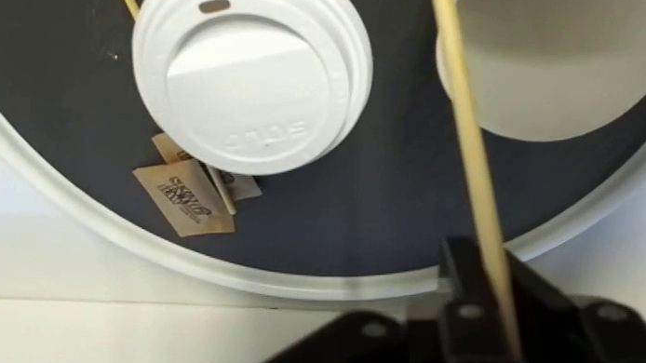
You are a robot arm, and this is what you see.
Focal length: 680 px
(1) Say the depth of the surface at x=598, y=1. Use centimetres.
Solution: Looks like 28.8 centimetres.
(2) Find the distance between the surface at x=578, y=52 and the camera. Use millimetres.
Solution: About 295 millimetres.
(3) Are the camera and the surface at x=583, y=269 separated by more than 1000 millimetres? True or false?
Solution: false
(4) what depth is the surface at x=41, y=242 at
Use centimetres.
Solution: Estimated at 53.3 centimetres.
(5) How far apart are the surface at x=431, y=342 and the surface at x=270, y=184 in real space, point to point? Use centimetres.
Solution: Looks like 33.4 centimetres.
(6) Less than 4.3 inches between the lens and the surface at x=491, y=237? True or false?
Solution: false
